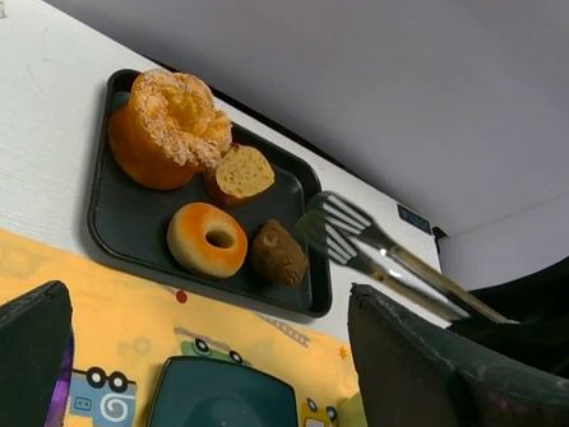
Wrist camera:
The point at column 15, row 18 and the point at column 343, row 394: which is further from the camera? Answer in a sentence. Depth comparison of the point at column 15, row 18 and the point at column 343, row 394: the farther is the point at column 343, row 394.
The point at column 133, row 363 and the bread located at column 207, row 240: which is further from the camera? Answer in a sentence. Depth comparison of the point at column 133, row 363 and the bread located at column 207, row 240: the farther is the bread located at column 207, row 240.
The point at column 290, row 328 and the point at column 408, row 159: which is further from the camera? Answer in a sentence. Depth comparison of the point at column 290, row 328 and the point at column 408, row 159: the farther is the point at column 408, row 159.
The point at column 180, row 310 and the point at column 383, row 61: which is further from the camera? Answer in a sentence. Depth comparison of the point at column 180, row 310 and the point at column 383, row 61: the farther is the point at column 383, row 61.
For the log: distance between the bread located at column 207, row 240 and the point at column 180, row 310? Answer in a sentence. The bread located at column 207, row 240 and the point at column 180, row 310 sit about 3.5 in from each other.
